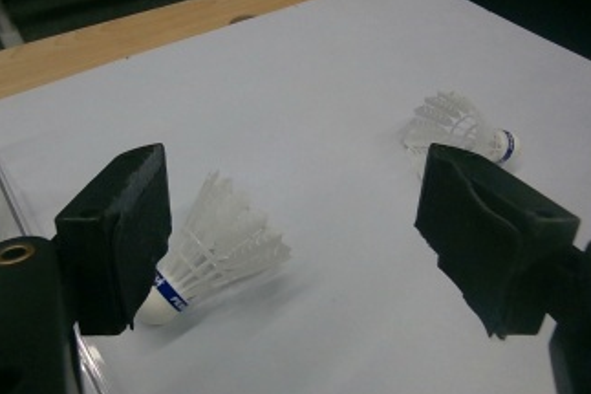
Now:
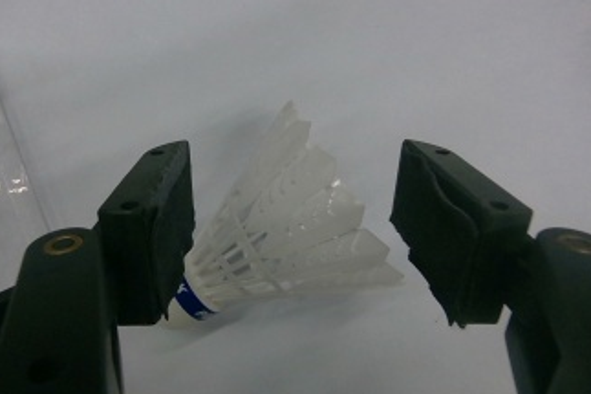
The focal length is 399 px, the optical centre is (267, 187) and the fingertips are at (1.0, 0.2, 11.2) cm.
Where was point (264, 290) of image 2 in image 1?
[221, 284]
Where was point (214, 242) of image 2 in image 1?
[184, 253]
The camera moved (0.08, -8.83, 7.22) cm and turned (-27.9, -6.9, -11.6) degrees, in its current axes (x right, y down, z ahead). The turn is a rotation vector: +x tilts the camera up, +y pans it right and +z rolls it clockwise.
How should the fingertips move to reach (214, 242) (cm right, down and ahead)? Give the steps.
Match in image 1: (184, 253)
Lens distortion: small
Without the rotation = (184, 253) rotated by (27.9, 6.9, 11.6) degrees = (240, 41)
Shift in y = 41 − 242 = -201 px
Pixels from centre = 41 − 187 = -146 px
Depth = (focal length × move down − pixels from centre × move ahead) ÷ shift = (399 × (-8.83) − (-146) × 7.22) ÷ (-201) = (-3523.17 − (-1054.12)) ÷ (-201) = -2469.05 ÷ (-201) = 12.3 cm
Right of the camera = (x − centre x) × depth ÷ focal length = (214 − 267) × 12.3 ÷ 399 = -1.6 cm
Down from the camera = (y − centre y) × depth ÷ focal length = (242 − 187) × 12.3 ÷ 399 = 1.7 cm
Offset = (right, down, depth) − fingertips = (-1.6, 1.7, 12.3) − (1.0, 0.2, 11.2) = (-2.6, 1.5, 1.1) cm
Is that point where the fingertips would close? maybe
